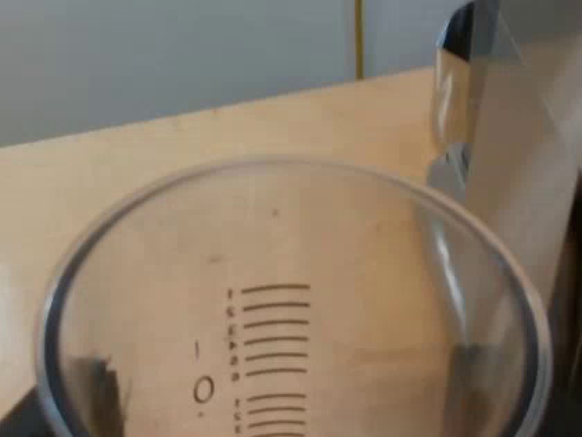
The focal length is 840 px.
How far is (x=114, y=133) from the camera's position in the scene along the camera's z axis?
25.57 inches

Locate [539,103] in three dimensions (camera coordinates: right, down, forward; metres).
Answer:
(0.095, -0.044, 0.329)

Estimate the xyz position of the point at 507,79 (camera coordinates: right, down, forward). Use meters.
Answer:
(0.092, -0.059, 0.364)

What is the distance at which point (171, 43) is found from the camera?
3.717 feet

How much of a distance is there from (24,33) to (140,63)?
15.6 cm

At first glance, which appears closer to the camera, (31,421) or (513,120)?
(31,421)

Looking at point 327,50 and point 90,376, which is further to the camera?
point 327,50

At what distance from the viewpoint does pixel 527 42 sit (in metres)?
0.332

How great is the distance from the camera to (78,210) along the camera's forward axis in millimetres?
605

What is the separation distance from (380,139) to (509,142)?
0.824 ft

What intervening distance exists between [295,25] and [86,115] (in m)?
0.328

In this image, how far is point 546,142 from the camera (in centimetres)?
32.9

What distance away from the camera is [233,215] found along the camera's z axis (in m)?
0.111

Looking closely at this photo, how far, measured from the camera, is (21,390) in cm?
51.8

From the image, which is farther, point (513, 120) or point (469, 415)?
point (513, 120)

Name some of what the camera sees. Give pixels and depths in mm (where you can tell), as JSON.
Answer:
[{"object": "glass", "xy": [258, 225]}, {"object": "machine", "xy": [577, 29], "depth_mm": 285}]

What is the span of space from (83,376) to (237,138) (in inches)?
21.04

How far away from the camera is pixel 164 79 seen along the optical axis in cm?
117.8
